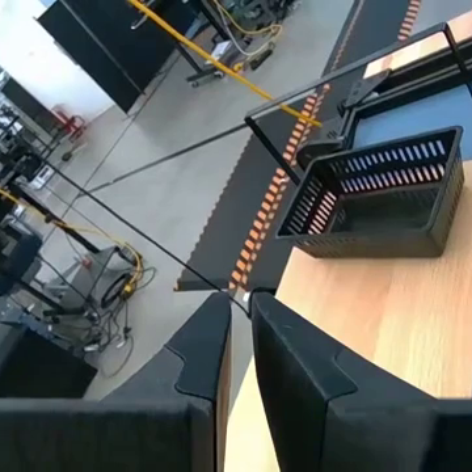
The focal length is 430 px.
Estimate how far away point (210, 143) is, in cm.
329.2
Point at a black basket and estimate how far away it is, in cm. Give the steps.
Position in the image: (374, 203)
Edges: (296, 192), (459, 192)
Size in the image = 459 - 296 = 163 px
Physical size: about 15.2 cm
Depth = focal length * physical size / size in the image = 430 * 15.2 / 163 = 40.1 cm
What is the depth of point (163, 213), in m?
3.05
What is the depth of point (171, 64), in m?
5.53
